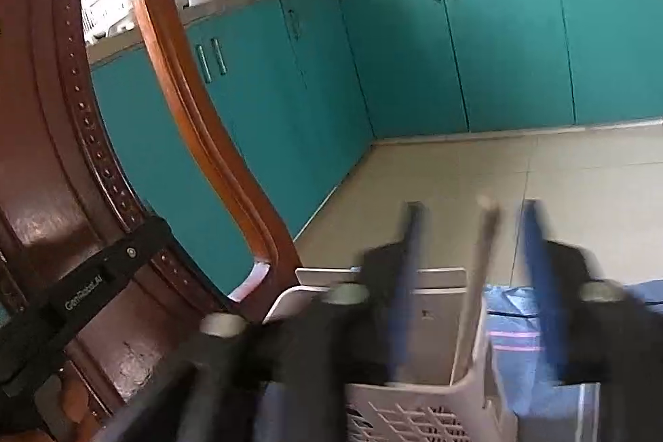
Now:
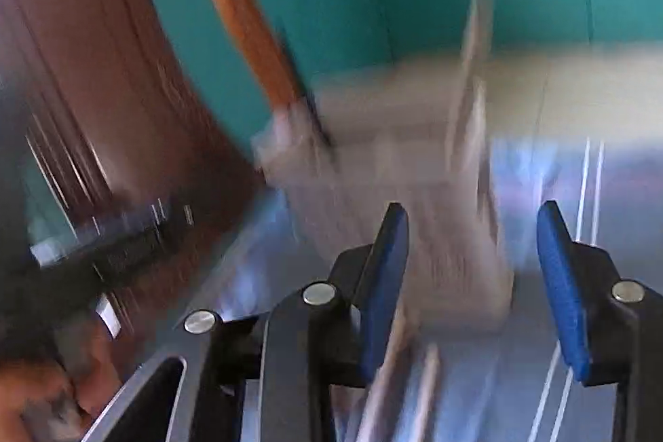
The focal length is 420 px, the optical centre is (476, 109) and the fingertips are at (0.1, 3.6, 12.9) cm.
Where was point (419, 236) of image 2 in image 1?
[421, 427]
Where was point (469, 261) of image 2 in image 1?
[473, 441]
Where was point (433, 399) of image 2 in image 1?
out of view
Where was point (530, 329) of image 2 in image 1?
out of view
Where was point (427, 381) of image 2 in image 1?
out of view
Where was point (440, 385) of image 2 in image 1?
out of view
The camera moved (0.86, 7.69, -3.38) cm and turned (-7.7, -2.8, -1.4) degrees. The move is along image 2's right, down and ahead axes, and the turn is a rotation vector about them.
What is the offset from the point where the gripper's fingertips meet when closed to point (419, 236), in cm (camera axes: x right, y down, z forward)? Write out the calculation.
In image 1: (421, 427)
Lens distortion: too large to triangulate
Depth by eye ≈ 24.7 cm
Right of the camera ≈ -3.5 cm
Down from the camera ≈ 7.8 cm
Offset = (right, down, depth) − fingertips = (-3.5, 7.8, 24.7) − (0.1, 3.6, 12.9) = (-3.6, 4.2, 11.8) cm
Would closing now pinch that exact spot? no
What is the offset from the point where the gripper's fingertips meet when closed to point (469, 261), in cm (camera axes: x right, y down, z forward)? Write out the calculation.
In image 1: (473, 441)
Lens distortion: too large to triangulate
Depth by eye ≈ 25.3 cm
Right of the camera ≈ -0.4 cm
Down from the camera ≈ 9.6 cm
Offset = (right, down, depth) − fingertips = (-0.4, 9.6, 25.3) − (0.1, 3.6, 12.9) = (-0.5, 6.0, 12.4) cm
Would closing now pinch that exact spot? no
